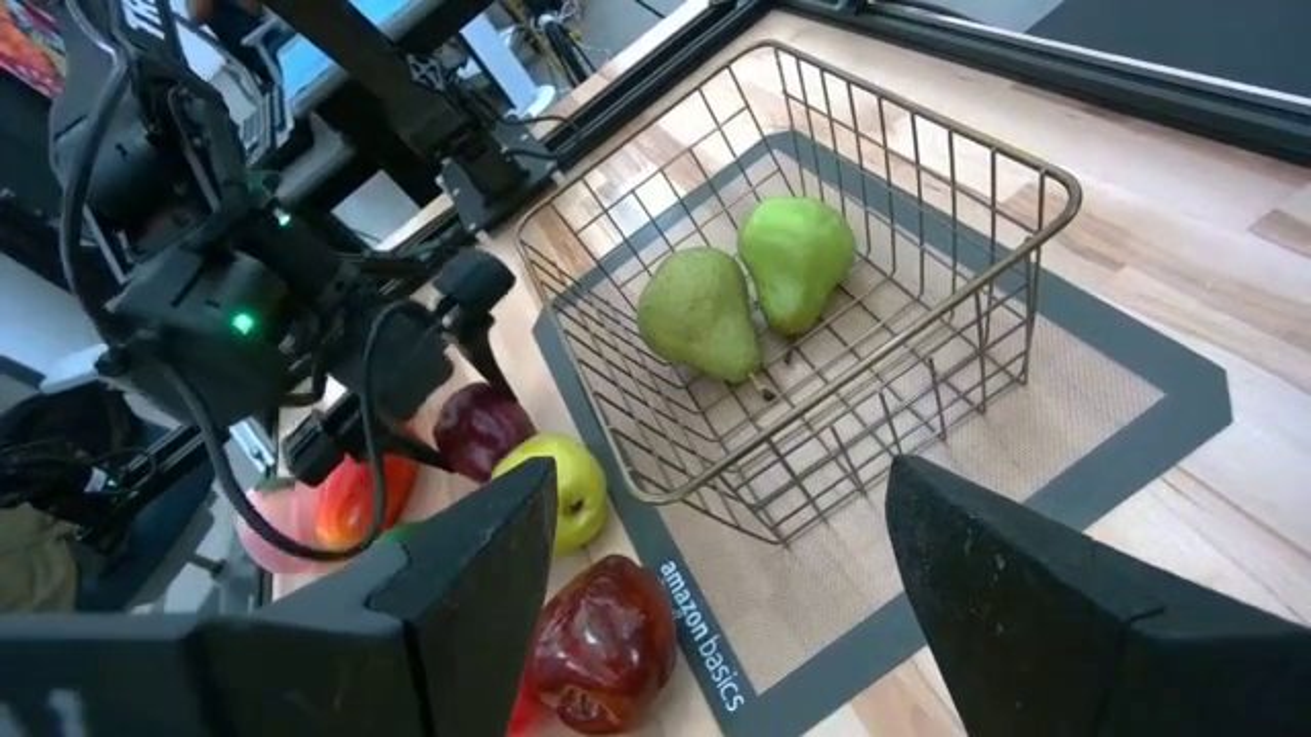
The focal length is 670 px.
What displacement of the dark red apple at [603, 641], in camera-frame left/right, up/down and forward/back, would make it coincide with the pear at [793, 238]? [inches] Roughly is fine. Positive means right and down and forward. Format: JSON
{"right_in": 4, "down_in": -8, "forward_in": 5}
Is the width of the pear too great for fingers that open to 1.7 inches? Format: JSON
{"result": true}
